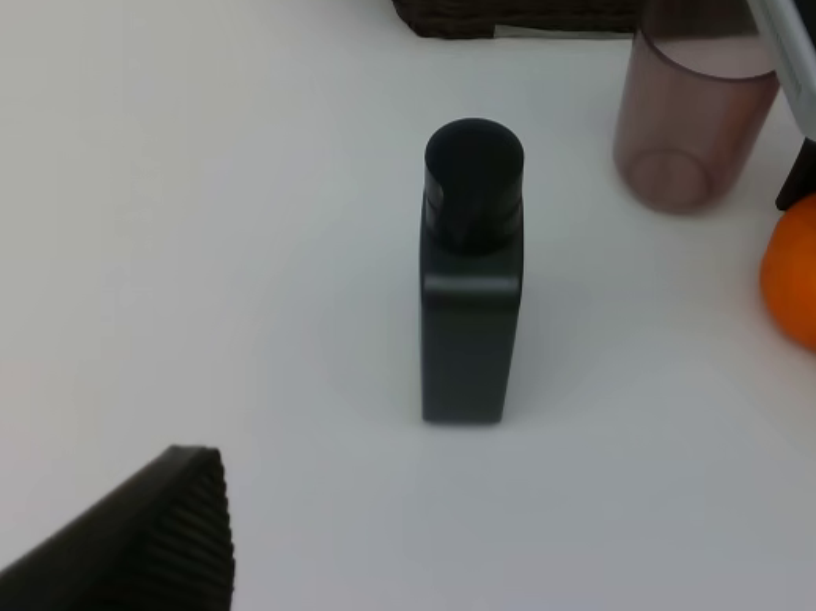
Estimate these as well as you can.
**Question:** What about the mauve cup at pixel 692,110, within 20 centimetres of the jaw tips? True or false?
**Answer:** False

